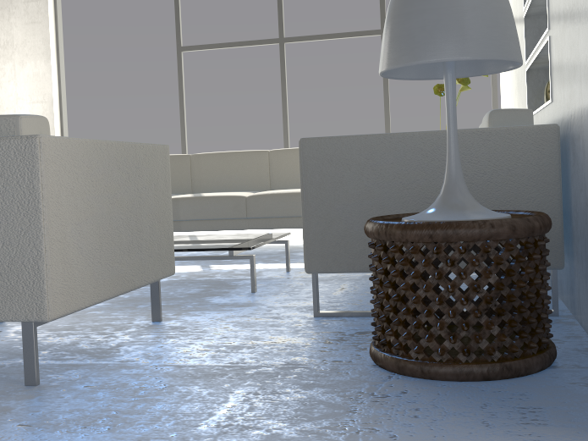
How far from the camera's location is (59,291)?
180 centimetres

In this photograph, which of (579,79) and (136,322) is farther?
(136,322)

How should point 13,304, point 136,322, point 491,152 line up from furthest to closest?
point 136,322
point 491,152
point 13,304

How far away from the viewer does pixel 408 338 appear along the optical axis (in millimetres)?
1731

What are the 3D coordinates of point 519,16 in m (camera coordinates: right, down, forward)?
(1.13, -1.02, 3.73)

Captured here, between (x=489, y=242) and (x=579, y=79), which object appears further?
(x=579, y=79)

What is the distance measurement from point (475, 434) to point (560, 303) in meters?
1.33

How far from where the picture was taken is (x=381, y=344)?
1.81m

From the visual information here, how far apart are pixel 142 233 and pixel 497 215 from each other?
107 centimetres

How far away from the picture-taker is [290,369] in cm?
184

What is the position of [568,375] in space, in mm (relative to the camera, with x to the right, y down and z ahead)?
(610, 344, 1681)

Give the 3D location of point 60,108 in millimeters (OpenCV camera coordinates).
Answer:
(-2342, -1121, 7493)

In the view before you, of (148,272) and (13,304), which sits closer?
(13,304)

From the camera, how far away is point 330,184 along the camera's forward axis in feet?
7.86

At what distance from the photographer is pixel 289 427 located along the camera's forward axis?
4.68 feet

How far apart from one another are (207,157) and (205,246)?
214cm

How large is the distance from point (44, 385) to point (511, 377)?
3.55ft

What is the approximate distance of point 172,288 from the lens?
10.9 ft

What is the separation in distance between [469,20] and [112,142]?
1.02 meters

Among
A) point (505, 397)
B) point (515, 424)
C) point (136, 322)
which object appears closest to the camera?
point (515, 424)

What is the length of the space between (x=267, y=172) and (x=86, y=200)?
10.5 ft

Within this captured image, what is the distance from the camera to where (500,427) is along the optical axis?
1368 mm

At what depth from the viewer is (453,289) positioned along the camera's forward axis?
1665mm
